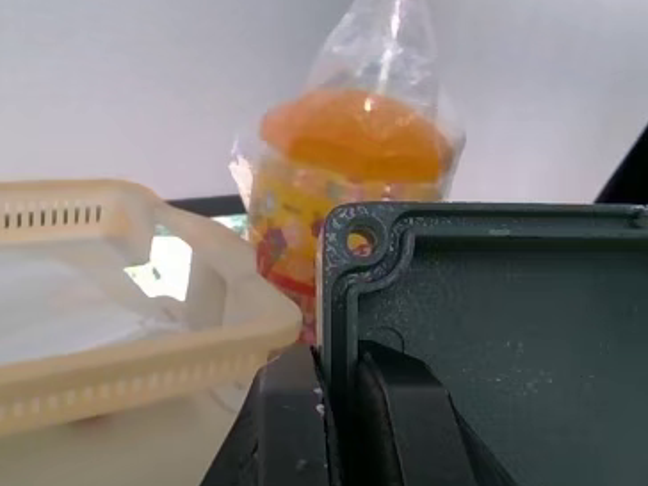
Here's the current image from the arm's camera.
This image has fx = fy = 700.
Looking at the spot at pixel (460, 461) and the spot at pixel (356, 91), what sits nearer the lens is the spot at pixel (460, 461).
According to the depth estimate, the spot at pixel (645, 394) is 10.9 centimetres from the camera.
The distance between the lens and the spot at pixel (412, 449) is 6.7 centimetres.
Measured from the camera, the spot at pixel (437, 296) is 10.3 centimetres away.
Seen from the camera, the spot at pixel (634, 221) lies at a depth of 10.0 centimetres.
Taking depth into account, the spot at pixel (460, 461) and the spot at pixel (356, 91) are 49.1 centimetres apart.
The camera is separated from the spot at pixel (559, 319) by 10.7 centimetres.
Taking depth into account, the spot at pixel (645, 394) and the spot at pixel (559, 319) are 1.8 centimetres apart.
